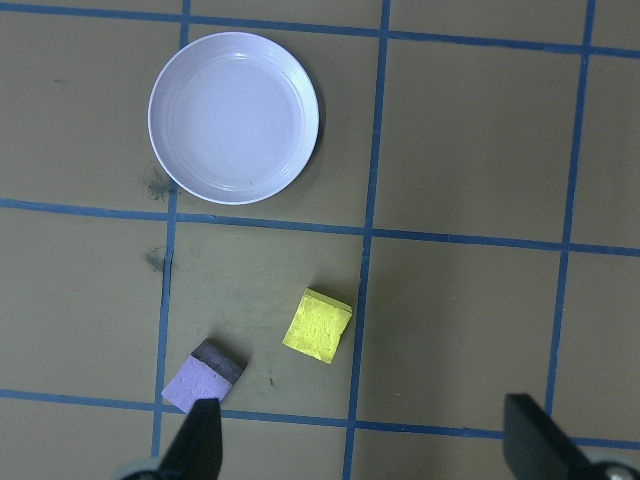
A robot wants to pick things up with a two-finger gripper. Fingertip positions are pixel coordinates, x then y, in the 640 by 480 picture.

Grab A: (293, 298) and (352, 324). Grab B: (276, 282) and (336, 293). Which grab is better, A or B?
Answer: A

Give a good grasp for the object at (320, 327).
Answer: [[287, 309], [348, 334]]

